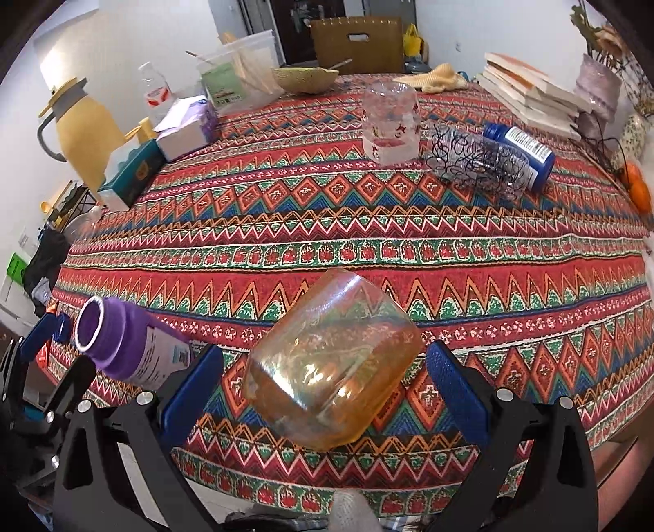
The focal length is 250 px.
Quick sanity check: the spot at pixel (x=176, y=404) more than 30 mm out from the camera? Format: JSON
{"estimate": true}
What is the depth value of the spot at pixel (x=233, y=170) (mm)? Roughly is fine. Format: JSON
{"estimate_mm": 330}
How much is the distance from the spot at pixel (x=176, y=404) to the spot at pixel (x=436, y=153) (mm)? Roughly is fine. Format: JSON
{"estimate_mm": 276}
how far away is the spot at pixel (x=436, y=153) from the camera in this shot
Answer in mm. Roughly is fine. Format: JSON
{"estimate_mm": 216}
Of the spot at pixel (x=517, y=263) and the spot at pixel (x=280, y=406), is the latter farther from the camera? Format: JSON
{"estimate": false}
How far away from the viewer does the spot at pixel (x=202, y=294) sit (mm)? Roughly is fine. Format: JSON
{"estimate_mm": 226}
